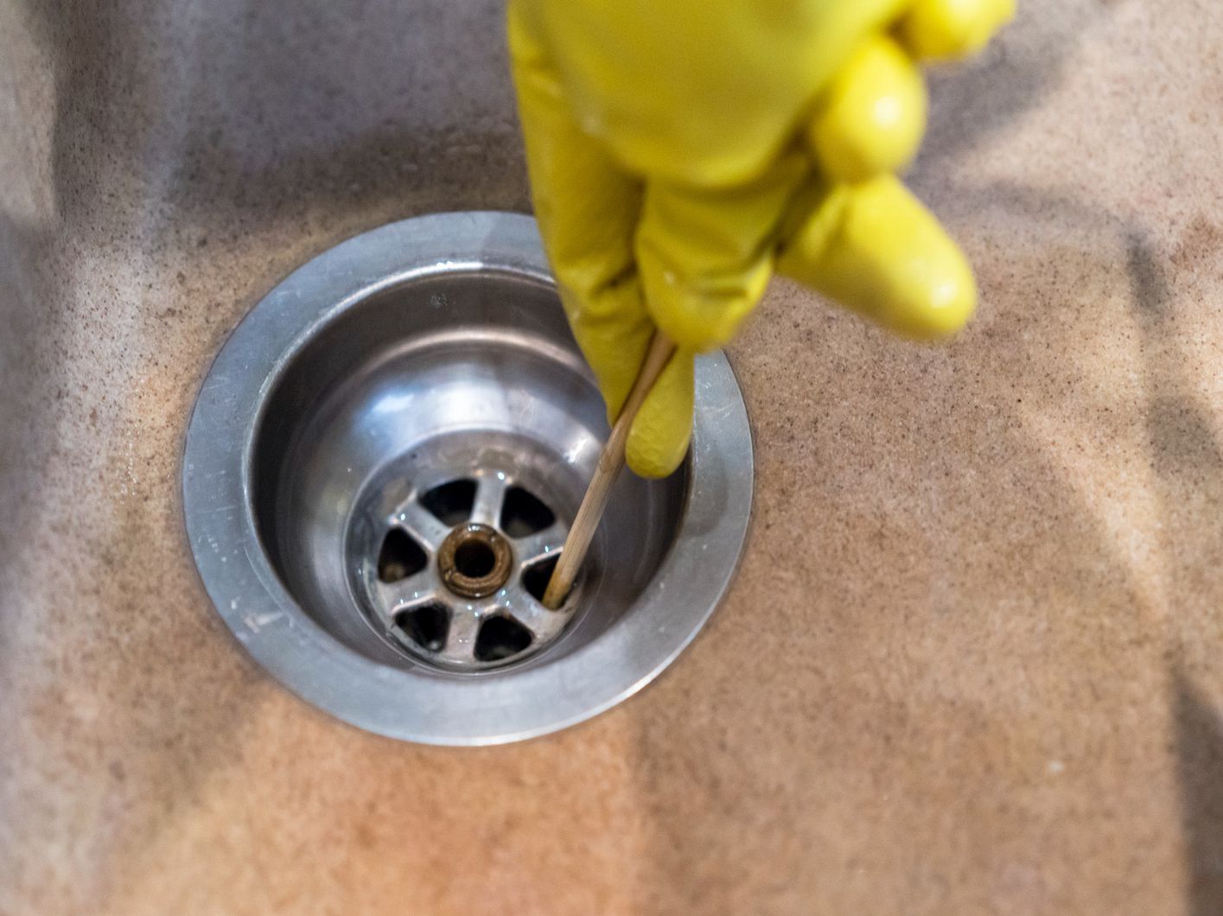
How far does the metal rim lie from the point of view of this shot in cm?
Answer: 26.3
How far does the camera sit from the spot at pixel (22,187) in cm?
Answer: 27.5
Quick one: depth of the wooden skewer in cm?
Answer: 27.6
